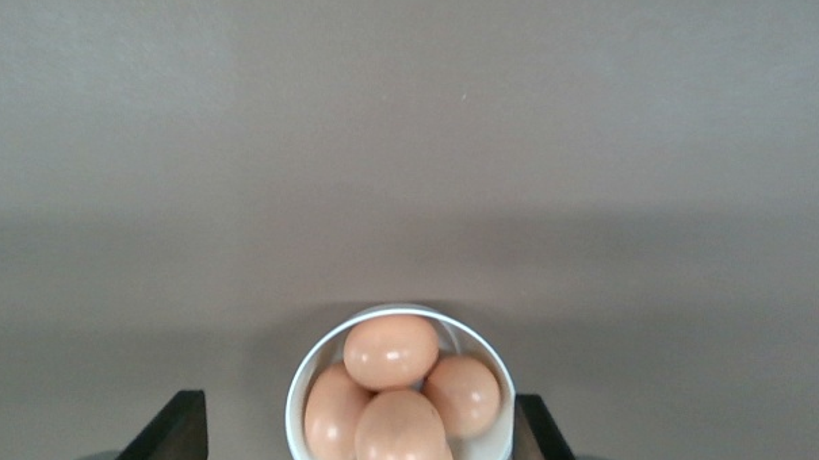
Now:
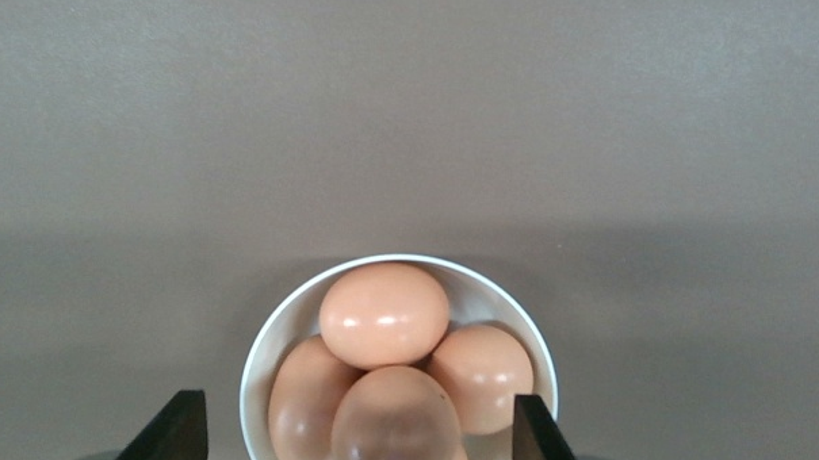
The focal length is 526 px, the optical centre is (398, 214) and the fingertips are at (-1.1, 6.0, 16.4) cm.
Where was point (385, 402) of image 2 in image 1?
[392, 416]
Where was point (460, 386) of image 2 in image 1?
[446, 402]
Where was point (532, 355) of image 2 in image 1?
[499, 381]
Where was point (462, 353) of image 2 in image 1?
[447, 379]
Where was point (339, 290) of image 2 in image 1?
[357, 333]
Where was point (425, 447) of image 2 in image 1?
[421, 448]
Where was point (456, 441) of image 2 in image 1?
[443, 443]
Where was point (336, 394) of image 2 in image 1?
[356, 409]
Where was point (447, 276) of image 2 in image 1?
[438, 321]
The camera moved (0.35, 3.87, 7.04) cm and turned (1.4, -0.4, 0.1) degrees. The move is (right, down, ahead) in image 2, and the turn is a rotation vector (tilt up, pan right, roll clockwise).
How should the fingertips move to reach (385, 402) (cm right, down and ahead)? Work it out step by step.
Match in image 1: (392, 416)
Lens distortion: small
With the camera's turn undone = (392, 416) rotated by (-1.4, 0.4, -0.1) degrees = (396, 431)
Parallax in y = 431 - 402 = 29 px
Pixels from centre = 431 - 214 = 217 px
Depth = (focal length * move down - pixels from centre * move ahead) / parallax = (526 * 3.87 - 217 * 7.04) / 29 = (2035.62 - 1527.68) / 29 = 507.94 / 29 = 17.5 cm
Right of the camera = (x - centre x) * depth / focal length = (385 - 398) * 17.5 / 526 = -0.4 cm
Down from the camera = (y - centre y) * depth / focal length = (402 - 214) * 17.5 / 526 = 6.3 cm
From the fingertips = (right, down, depth) - fingertips = (-0.4, 6.3, 17.5) - (-1.1, 6.0, 16.4) = (0.7, 0.3, 1.1) cm
If I closed now, would that point be between the fingertips? maybe
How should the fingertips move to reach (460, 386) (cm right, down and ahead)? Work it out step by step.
Match in image 1: (446, 402)
Lens distortion: small
With the camera's turn undone = (446, 402) rotated by (-1.4, 0.4, -0.1) degrees = (451, 417)
Parallax in y = 417 - 386 = 31 px
Pixels from centre = 417 - 214 = 203 px
Depth = (focal length * move down - pixels from centre * move ahead) / parallax = (526 * 3.87 - 203 * 7.04) / 31 = (2035.62 - 1429.12) / 31 = 606.5 / 31 = 19.6 cm
Right of the camera = (x - centre x) * depth / focal length = (460 - 398) * 19.6 / 526 = 2.3 cm
Down from the camera = (y - centre y) * depth / focal length = (386 - 214) * 19.6 / 526 = 6.4 cm
From the fingertips = (right, down, depth) - fingertips = (2.3, 6.4, 19.6) - (-1.1, 6.0, 16.4) = (3.4, 0.4, 3.2) cm
If I closed now, would that point be between the fingertips? no
